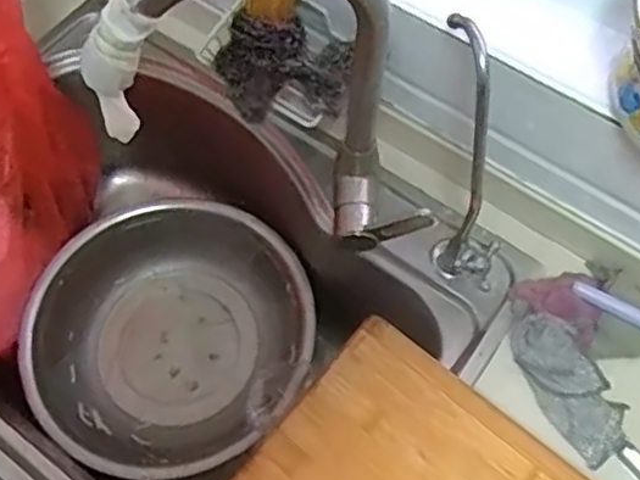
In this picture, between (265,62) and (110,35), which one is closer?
(110,35)

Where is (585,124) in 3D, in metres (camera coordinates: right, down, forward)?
(0.256, -0.111, 0.697)

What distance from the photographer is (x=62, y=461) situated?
67.7 cm

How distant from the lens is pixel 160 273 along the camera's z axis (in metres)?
0.869

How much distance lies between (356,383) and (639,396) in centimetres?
25.0

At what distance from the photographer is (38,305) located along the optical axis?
2.610 feet

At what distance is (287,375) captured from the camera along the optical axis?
755 millimetres

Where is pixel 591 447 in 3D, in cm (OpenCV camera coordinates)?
(22.8, 17.4, 61.1)

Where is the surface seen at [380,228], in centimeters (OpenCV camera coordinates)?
(5.2, -1.0, 61.2)

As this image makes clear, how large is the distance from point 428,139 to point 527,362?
239 millimetres

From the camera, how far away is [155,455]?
730 millimetres

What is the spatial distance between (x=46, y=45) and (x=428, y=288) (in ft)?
1.630

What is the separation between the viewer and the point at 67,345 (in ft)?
2.591

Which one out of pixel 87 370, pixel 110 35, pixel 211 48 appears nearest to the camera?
pixel 110 35

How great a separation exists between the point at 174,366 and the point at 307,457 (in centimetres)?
31.9

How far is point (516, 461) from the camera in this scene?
1.903 ft

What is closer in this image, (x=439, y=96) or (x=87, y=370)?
(x=439, y=96)

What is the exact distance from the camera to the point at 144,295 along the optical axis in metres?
0.869

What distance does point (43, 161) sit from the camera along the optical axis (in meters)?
0.760

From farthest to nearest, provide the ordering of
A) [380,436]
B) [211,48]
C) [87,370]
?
[87,370], [211,48], [380,436]

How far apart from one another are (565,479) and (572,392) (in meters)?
0.082

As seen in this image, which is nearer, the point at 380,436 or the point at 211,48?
the point at 380,436

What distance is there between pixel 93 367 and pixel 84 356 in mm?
15
